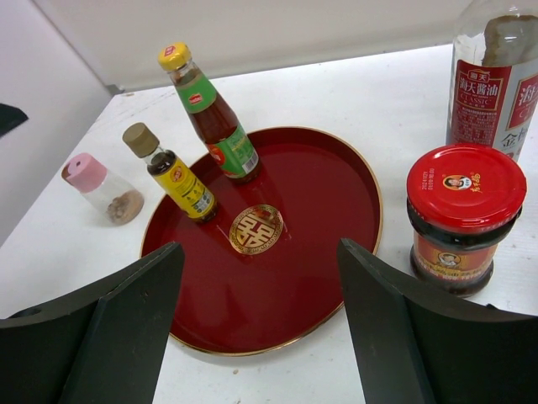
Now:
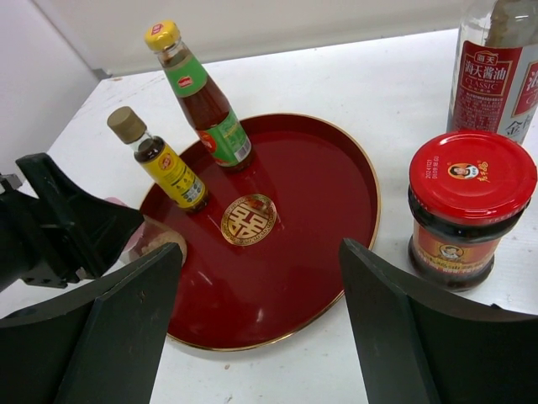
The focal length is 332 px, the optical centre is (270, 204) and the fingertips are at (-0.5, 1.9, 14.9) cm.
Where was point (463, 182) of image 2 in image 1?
[457, 193]
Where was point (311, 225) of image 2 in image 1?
[316, 234]
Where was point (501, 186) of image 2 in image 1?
[493, 196]
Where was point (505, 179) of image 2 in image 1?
[496, 190]
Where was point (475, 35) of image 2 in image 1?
[468, 54]
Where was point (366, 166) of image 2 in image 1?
[369, 177]
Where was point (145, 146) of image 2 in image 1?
[158, 160]
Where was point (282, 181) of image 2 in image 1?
[288, 192]
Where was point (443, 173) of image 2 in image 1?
[438, 185]
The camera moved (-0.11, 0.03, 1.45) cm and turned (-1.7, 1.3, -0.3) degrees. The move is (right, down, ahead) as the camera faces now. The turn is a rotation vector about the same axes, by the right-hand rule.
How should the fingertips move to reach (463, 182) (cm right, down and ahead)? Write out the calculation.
In image 1: (457, 193)
Lens distortion: small
Without the rotation = (457, 193) rotated by (1.7, -1.3, 0.3) degrees = (448, 184)
Shift in x = 448 - 463 = -15 px
Pixels from centre = 448 - 270 = 178 px
Depth = (focal length * move right - pixels from centre * move ahead) / shift = (332 * (-0.11) - 178 * 1.45) / (-15) = (-36.52 - 258.1) / (-15) = -294.62 / (-15) = 19.6 cm
Right of the camera = (x - centre x) * depth / focal length = (463 - 270) * 19.6 / 332 = 11.4 cm
Down from the camera = (y - centre y) * depth / focal length = (182 - 204) * 19.6 / 332 = -1.3 cm
From the fingertips = (right, down, depth) - fingertips = (11.4, -1.3, 19.6) - (-0.5, 1.9, 14.9) = (11.9, -3.2, 4.7) cm
Between the fingers? no
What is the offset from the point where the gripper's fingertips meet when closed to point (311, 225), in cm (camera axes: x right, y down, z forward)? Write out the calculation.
In image 1: (316, 234)
Lens distortion: small
Without the rotation = (316, 234) rotated by (1.7, -1.3, 0.3) degrees = (308, 224)
Shift in x = 308 - 311 = -3 px, too small to triangulate
Estimated depth ≈ 36.0 cm
Right of the camera = (x - centre x) * depth / focal length = (311 - 270) * 36.0 / 332 = 4.4 cm
Down from the camera = (y - centre y) * depth / focal length = (225 - 204) * 36.0 / 332 = 2.3 cm
From the fingertips = (right, down, depth) - fingertips = (4.4, 2.3, 36.0) - (-0.5, 1.9, 14.9) = (4.9, 0.4, 21.1) cm
Between the fingers? no
